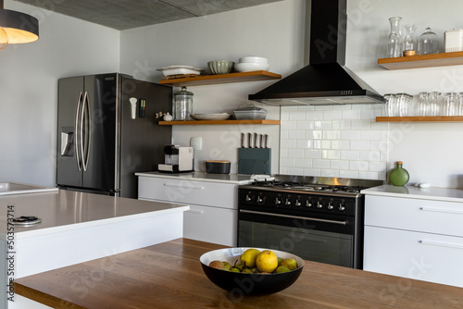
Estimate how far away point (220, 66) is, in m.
4.406
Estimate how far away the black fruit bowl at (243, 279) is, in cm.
120.6
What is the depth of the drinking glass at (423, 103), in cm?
349.4
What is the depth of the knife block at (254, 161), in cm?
446.1
